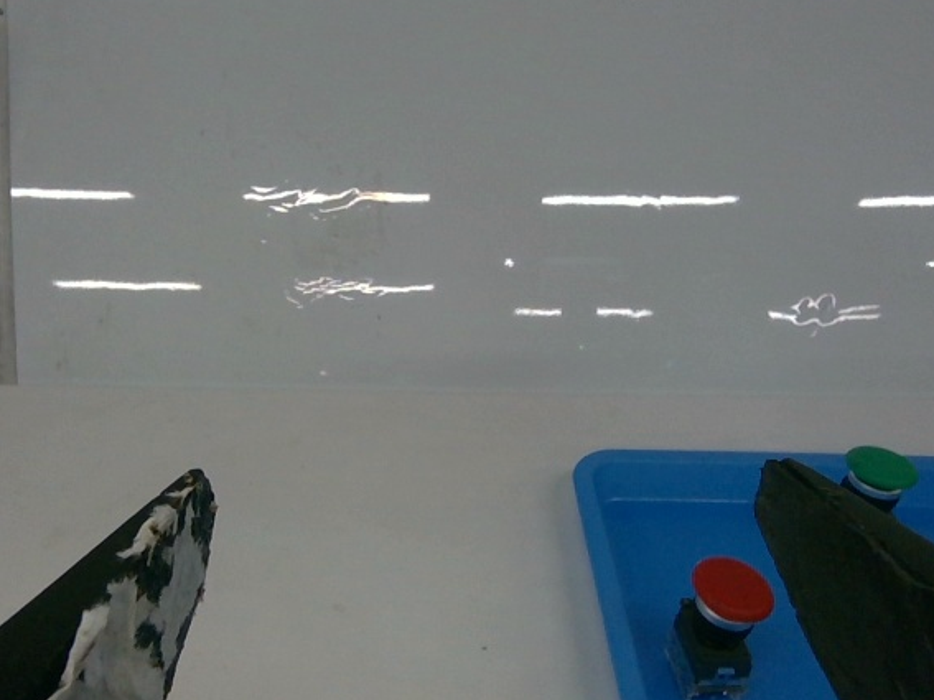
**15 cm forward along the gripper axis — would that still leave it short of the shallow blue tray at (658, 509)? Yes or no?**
yes

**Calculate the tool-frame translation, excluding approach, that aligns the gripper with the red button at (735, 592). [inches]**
5.5 in right and 8.0 in down

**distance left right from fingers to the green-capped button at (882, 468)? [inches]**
10.6 in right

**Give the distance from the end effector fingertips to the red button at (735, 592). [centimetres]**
28.8 cm

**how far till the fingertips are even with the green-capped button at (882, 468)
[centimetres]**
23.9 cm

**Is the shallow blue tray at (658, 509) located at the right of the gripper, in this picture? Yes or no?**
yes

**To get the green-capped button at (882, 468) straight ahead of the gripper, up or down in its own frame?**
down

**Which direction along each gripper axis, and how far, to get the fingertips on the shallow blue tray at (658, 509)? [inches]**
6.1 in right, 11.0 in down and 11.0 in forward

